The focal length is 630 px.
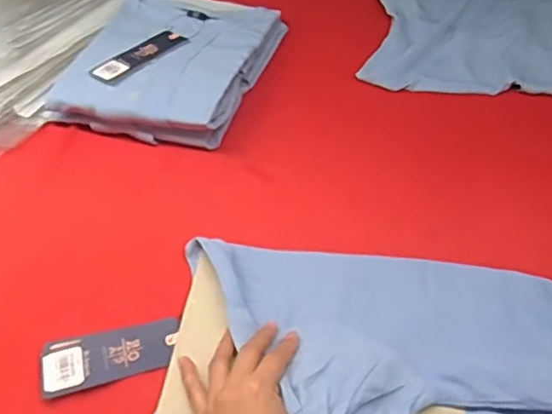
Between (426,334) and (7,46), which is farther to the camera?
(7,46)

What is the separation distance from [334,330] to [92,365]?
0.703 feet

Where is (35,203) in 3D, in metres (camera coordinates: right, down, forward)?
(-0.258, -0.006, 0.691)

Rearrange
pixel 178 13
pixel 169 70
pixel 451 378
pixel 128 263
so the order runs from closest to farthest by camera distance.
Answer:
pixel 451 378 → pixel 128 263 → pixel 169 70 → pixel 178 13

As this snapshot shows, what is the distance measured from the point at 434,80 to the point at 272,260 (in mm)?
318

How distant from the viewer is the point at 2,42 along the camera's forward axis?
847 millimetres

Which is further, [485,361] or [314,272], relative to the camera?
[314,272]

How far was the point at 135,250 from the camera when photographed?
2.132 ft

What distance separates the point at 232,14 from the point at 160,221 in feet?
1.084

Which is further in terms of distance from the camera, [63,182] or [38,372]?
[63,182]

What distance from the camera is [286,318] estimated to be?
0.577 meters

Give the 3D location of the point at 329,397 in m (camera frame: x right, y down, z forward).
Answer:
(0.043, 0.151, 0.514)

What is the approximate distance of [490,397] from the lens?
1.654 feet

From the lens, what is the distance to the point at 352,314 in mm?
560

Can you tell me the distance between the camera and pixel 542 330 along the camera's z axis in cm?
53.7

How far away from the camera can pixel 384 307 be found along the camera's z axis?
1.829ft

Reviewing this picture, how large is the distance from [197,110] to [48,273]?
0.227m

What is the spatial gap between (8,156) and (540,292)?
0.587m

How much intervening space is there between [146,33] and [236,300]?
15.77 inches

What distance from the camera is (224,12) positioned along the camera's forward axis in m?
0.840

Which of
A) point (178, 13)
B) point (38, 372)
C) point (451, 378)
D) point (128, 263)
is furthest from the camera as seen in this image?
point (178, 13)

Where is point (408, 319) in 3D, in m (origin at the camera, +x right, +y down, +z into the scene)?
(0.116, 0.097, 0.551)

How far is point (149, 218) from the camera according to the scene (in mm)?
671
